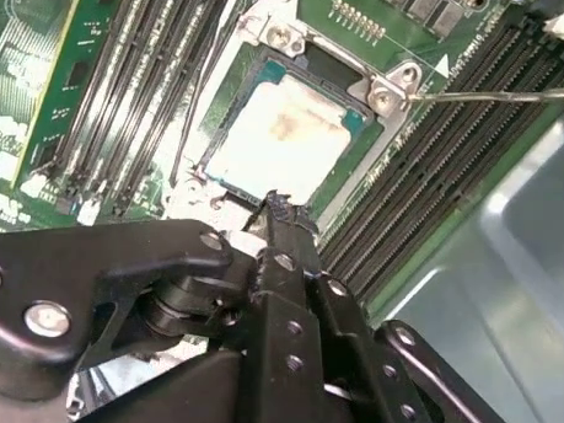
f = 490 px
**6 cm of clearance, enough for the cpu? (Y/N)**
Y.

